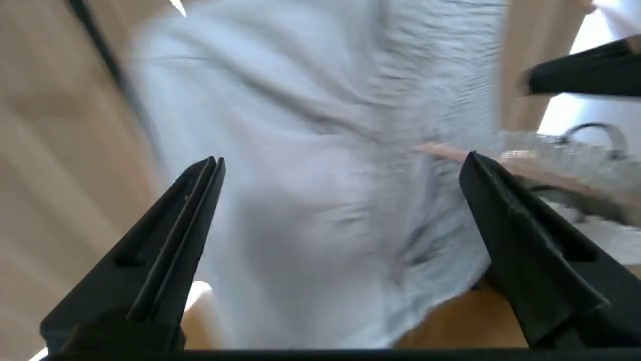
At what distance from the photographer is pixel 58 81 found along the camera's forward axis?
0.655 m

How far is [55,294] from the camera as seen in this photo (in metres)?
0.970

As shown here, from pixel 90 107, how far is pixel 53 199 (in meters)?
0.284

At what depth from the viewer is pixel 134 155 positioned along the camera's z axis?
80.5 centimetres

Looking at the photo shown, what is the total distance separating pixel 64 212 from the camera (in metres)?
0.845

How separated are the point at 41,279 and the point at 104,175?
40.0 cm

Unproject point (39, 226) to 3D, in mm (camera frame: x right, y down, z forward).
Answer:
(-726, 123, 834)

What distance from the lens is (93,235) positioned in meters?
0.924

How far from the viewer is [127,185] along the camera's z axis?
33.99 inches

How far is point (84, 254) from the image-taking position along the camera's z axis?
3.139 ft

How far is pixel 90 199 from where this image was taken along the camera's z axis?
83.3cm

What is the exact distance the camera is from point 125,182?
2.803ft

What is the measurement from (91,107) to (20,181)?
0.860ft

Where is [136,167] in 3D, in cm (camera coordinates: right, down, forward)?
(-46.7, -2.8, 82.9)

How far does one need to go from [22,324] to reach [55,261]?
28.2 cm

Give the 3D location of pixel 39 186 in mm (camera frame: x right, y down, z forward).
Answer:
(-672, 18, 773)

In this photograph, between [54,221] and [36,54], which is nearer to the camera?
[36,54]

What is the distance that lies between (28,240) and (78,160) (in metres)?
0.278

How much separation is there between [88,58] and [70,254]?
59.5 centimetres
